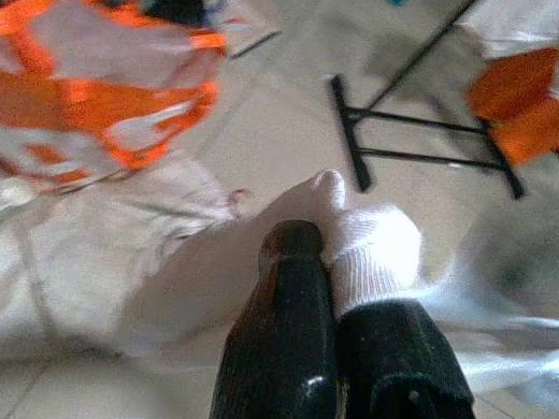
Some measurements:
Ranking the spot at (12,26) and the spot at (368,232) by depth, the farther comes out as the spot at (12,26).
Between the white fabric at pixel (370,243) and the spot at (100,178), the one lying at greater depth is the spot at (100,178).
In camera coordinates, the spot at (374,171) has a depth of 1228 mm.
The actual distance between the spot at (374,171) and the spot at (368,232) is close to 1181 mm.
